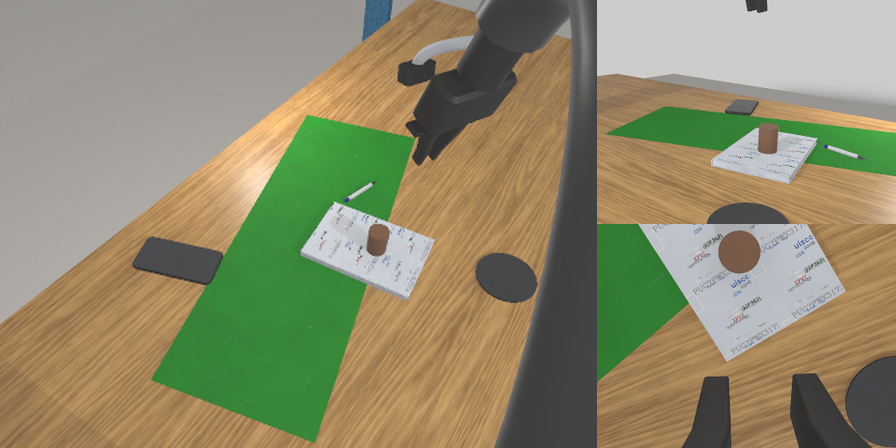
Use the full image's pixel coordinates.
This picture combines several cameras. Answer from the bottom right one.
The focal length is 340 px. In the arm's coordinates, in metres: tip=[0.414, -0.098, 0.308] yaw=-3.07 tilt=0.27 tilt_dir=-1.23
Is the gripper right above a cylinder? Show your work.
Cylinder: at (739, 252)
Going straight down, the gripper lands at: (751, 301)
Error right in the picture ≈ -0.010 m
Error up in the picture ≈ 0.048 m
Picture right, in the arm's axes = (cos(yaw), sin(yaw)) = (cos(-3.07), sin(-3.07)) = (-0.997, -0.072)
Picture up, in the arm's axes = (-sin(yaw), cos(yaw)) = (0.072, -0.997)
Move = error right × picture right + error up × picture up = -0.010 × (-0.997, -0.072) + 0.048 × (0.072, -0.997) = (0.013, -0.047) m
Target = tip + move = (0.414, -0.098) + (0.013, -0.047) = (0.427, -0.145) m
Length of the move = √(0.013² + (-0.047)²) = 0.049 m
Lined up (within 0.02 m)? 0.049 ≥ 0.02, so no
